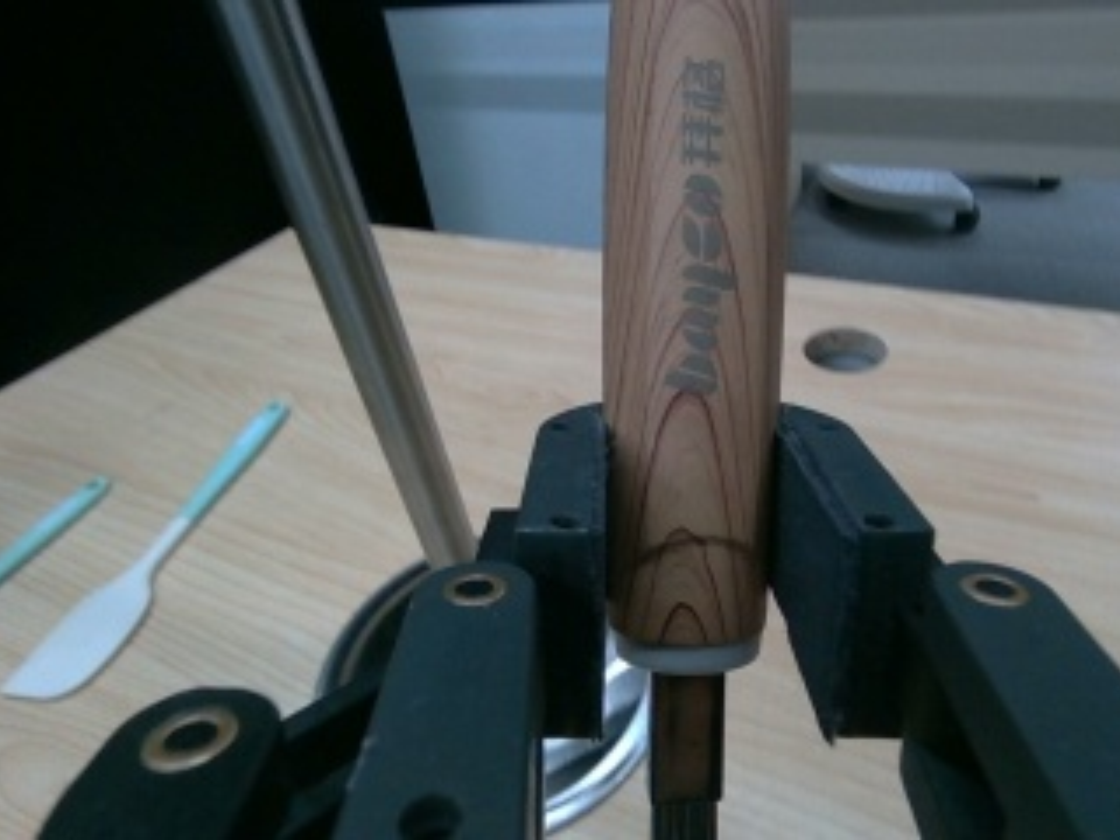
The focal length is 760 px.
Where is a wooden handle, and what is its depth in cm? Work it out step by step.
Position in the image: (698, 50)
Endpoints: (607, 336), (778, 336)
Size in pixels = 778 - 607 = 171 px
Real size ≈ 2.2 cm
Distance = focal length * real size / size in pixels = 760 * 2.2 / 171 = 9.8 cm
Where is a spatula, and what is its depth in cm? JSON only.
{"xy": [75, 652], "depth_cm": 33.8}
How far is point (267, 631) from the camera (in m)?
0.338
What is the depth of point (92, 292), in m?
1.430
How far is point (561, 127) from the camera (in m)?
1.620
